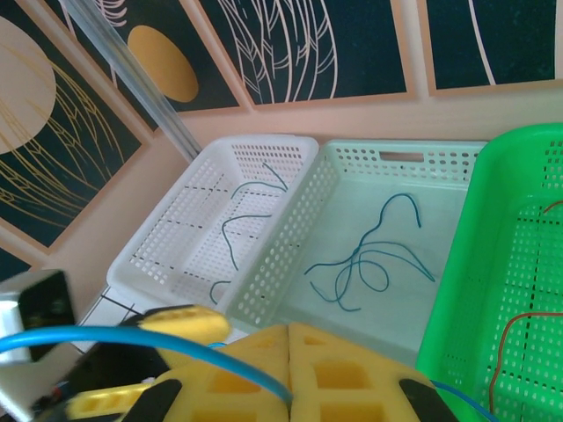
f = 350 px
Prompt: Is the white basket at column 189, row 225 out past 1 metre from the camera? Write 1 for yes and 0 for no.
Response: 0

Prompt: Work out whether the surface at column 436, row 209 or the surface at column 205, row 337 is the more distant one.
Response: the surface at column 436, row 209

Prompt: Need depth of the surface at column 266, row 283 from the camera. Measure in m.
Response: 0.497 metres

